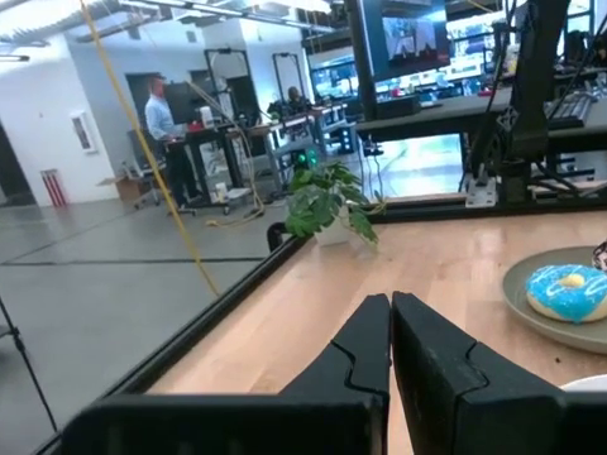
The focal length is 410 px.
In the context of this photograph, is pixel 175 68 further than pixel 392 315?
Yes

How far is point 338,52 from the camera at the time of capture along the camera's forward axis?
4374 mm

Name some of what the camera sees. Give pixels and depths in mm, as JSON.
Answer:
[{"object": "blue-iced donut", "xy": [572, 291], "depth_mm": 353}]

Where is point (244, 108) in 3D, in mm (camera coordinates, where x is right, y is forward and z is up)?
(-583, 4236, 1208)

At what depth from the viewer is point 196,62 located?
4667 mm

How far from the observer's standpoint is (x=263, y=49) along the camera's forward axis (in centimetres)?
453.4

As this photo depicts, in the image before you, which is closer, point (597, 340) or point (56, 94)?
point (597, 340)

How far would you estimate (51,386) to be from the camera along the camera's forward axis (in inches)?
73.75

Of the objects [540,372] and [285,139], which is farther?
[285,139]

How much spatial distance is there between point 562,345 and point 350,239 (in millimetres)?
381

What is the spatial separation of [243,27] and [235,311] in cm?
464.2

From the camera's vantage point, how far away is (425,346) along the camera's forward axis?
73 mm

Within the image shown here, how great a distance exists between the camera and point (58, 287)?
3.065m

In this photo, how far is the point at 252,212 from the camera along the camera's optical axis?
3.882 metres

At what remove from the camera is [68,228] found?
4658mm

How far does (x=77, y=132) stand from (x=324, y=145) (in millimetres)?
2967

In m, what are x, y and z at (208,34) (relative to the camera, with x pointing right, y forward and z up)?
(-1.032, 4.611, 2.111)

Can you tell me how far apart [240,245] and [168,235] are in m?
0.947
